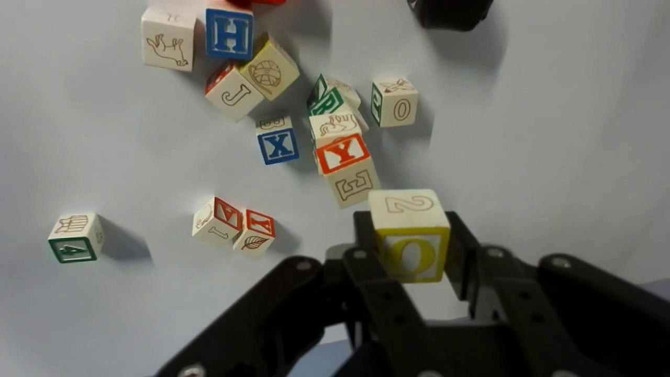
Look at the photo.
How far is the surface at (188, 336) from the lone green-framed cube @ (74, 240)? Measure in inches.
8.6 in
